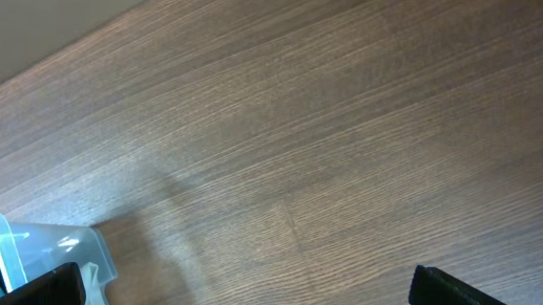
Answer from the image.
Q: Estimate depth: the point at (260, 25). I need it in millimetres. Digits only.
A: 380
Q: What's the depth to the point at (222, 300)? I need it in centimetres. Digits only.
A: 34.3
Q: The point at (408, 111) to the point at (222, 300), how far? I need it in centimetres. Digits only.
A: 26.6
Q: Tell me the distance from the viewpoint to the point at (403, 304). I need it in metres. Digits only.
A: 0.316
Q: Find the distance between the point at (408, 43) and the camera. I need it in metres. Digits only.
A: 0.350
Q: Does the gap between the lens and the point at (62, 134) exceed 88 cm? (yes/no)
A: No
